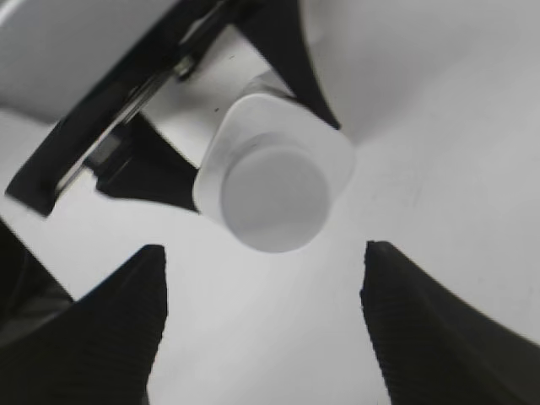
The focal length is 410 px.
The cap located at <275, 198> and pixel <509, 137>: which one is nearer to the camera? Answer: The cap located at <275, 198>
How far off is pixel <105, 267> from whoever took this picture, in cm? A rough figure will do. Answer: 29cm
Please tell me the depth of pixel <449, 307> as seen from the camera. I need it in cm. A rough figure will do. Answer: 8cm
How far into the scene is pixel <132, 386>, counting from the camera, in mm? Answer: 93mm
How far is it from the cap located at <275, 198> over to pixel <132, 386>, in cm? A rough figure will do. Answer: 7cm
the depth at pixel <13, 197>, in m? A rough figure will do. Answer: 0.17m
